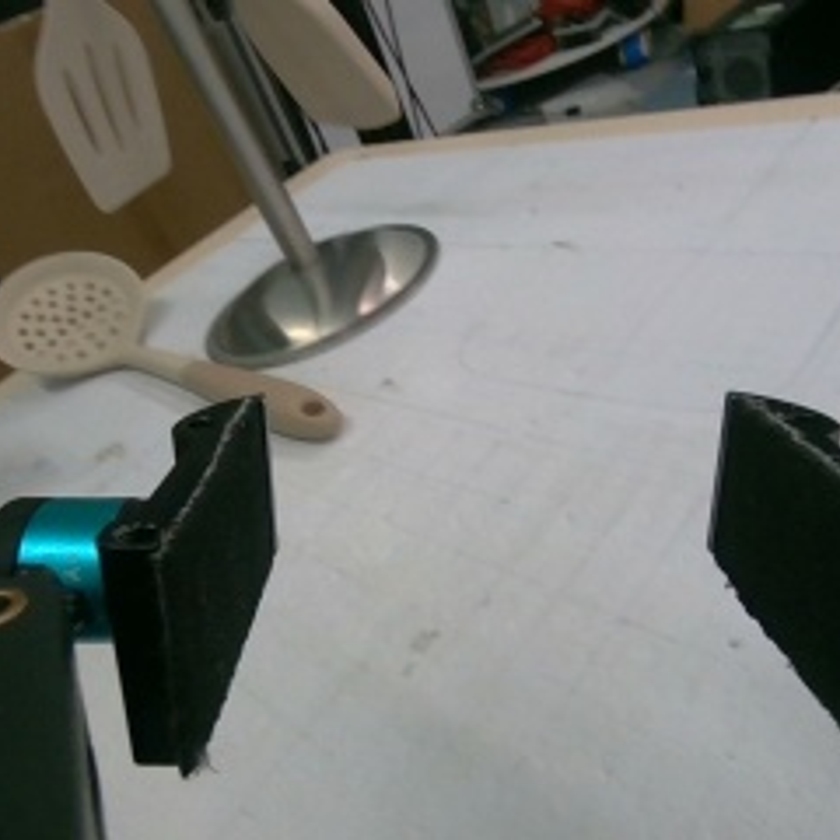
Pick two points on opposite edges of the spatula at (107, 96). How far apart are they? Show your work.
Actual span ≈ 5.9 cm
Endpoints: (49, 116), (152, 82)
Span in pixels = √((152 − 49)² + (116 − 82)²) = 108 px
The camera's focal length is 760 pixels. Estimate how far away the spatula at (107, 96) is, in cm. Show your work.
Depth = focal length × actual span ÷ span in pixels = 760 × 5.9 ÷ 108 = 41.5 cm
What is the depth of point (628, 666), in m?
0.188
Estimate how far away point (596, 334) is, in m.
0.307
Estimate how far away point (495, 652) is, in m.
0.206
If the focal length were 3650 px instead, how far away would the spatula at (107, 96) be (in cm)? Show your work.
Depth = focal length × actual span ÷ span in pixels = 3650 × 5.9 ÷ 108 = 199.4 cm
